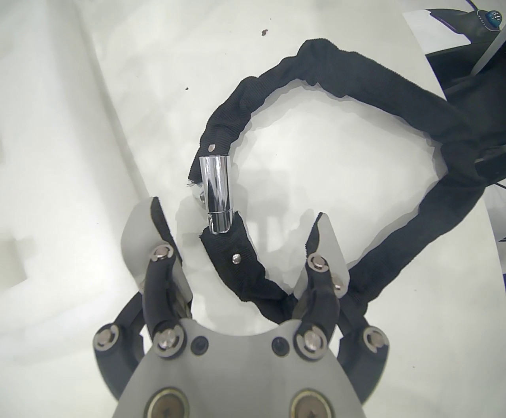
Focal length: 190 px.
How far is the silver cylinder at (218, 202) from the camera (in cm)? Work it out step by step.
Physical size ~ 4.8 cm
Edge pixels: (214, 155), (222, 232)
Size in the image = sqrt((222 - 214)**2 + (232 - 155)**2) = 77 px
Depth = focal length * physical size / size in the image = 190 * 4.8 / 77 = 11.8 cm
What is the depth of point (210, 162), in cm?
11.1
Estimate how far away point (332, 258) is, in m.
0.090
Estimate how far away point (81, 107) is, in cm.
12.1
